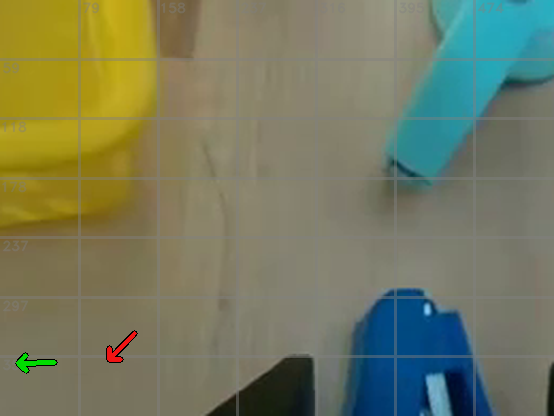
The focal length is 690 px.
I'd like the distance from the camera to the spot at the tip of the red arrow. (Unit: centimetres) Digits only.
12.5
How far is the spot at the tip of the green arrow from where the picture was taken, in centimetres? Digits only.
12.5
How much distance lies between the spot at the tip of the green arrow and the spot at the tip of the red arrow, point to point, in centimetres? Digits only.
1.5
